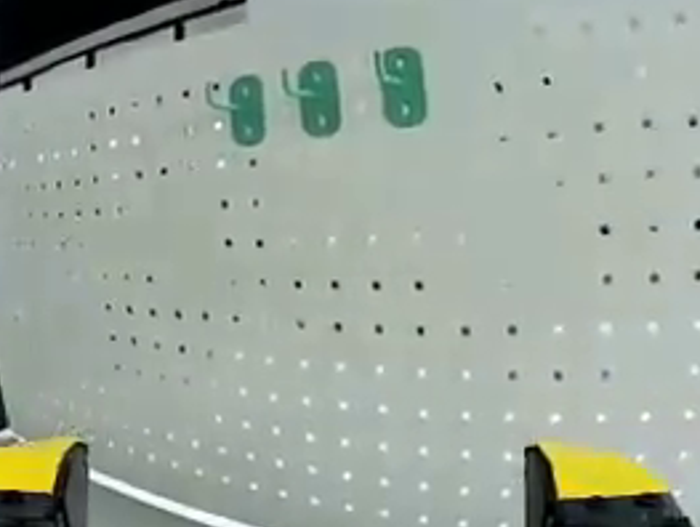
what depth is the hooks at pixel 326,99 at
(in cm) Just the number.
32.0
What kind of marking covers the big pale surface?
It is covered with rows of small dots, some dark and some white.
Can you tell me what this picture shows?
It shows a pale surface dotted with black and white spots, with three green hook-like pieces in a row near the top and two yellow-and-black gripper fingers at the bottom.
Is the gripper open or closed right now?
The gripper is open, with its two fingers spread apart.
